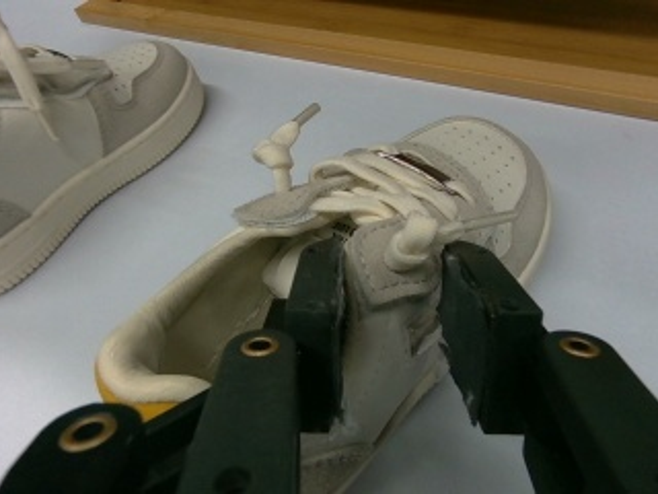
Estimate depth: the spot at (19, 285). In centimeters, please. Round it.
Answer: 21 centimeters
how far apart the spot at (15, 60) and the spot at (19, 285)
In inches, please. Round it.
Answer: 4 inches
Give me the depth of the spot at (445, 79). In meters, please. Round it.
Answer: 0.24 meters
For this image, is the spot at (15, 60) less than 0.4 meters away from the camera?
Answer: yes
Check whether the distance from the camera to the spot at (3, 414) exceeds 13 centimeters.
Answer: yes
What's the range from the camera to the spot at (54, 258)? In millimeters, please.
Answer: 214 millimeters
